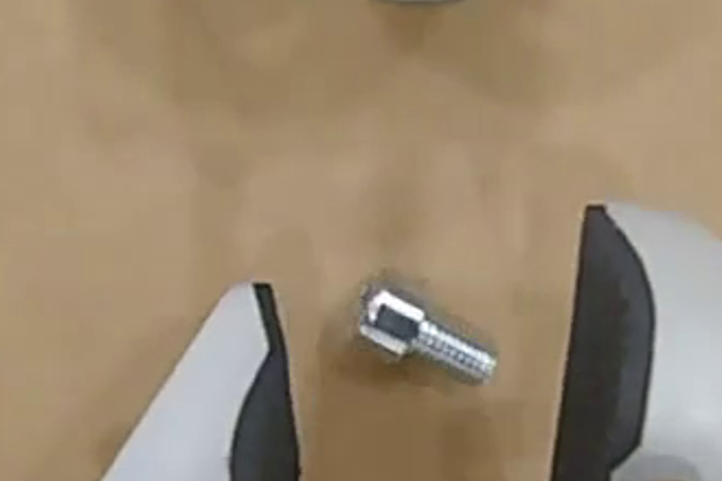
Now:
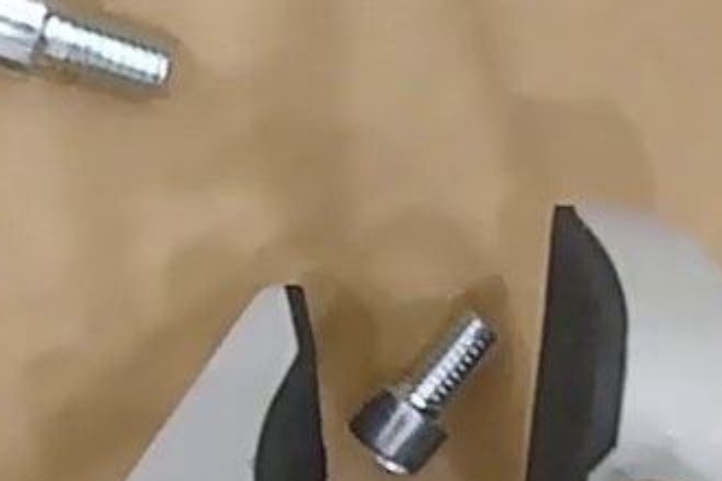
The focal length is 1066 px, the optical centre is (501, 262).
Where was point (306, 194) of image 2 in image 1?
hidden
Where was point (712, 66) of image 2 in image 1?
out of view
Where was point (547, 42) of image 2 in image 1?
out of view
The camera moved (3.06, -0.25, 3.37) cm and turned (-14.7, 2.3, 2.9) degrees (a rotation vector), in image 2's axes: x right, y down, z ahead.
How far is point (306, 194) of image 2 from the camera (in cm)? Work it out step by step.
In image 1: hidden, so can't triangulate
Depth by eye ≈ 13.4 cm
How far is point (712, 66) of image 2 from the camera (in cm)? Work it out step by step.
In image 1: out of view, so can't triangulate
Depth by eye ≈ 13.6 cm
